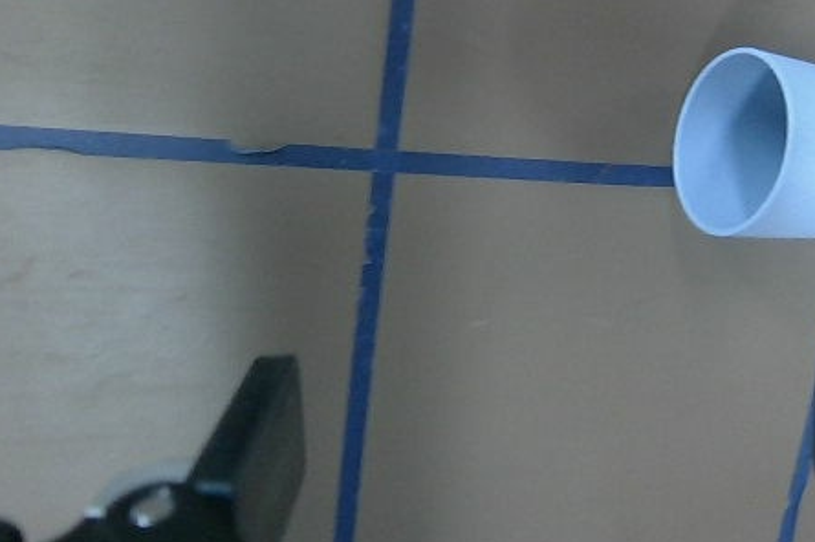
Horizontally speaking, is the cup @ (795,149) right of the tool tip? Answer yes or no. Yes
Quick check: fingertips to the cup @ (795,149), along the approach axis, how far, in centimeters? 16.7 centimeters from the fingertips.
